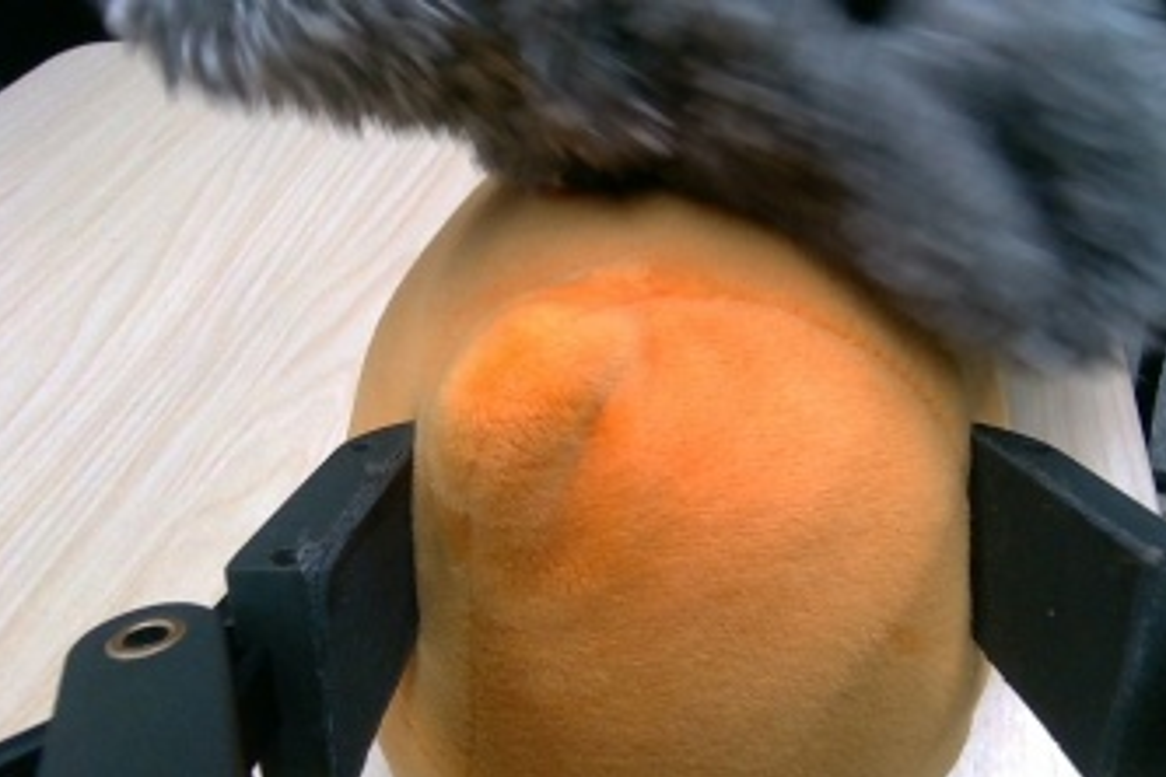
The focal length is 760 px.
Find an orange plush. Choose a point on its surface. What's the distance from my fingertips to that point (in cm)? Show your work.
Where the fingertips would meet: pixel (684, 470), depth: about 11.4 cm
Orange plush: pixel (695, 673), depth: about 7.2 cm
Forward = object depth - fingertip depth = 7.2 - 11.4 = -4.2 cm
Right of the fingertips: about -0.2 cm
Down from the fingertips: about 1.7 cm
Total distance = sqrt(forward^2 + right^2 + down^2) = sqrt((-4.2)^2 + (-0.2)^2 + 1.7^2) = 4.5 cm
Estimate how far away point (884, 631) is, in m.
0.077
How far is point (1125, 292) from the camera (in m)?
0.089
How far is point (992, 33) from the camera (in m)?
0.084
